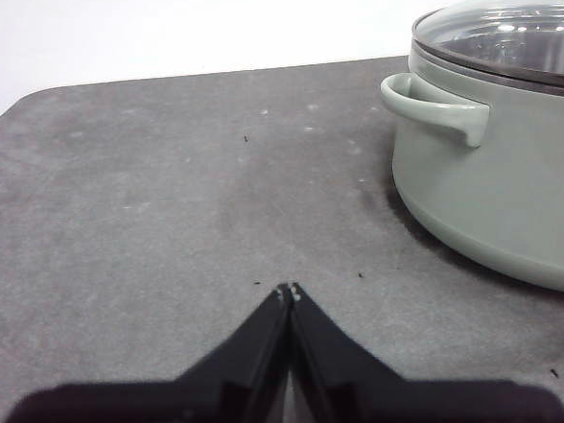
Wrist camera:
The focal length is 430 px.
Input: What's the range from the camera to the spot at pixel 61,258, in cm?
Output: 34.2 centimetres.
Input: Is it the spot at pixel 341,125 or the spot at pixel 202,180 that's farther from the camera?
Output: The spot at pixel 341,125.
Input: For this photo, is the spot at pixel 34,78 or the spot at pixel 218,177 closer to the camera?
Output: The spot at pixel 218,177.
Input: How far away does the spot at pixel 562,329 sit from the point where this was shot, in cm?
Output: 25.6 centimetres.
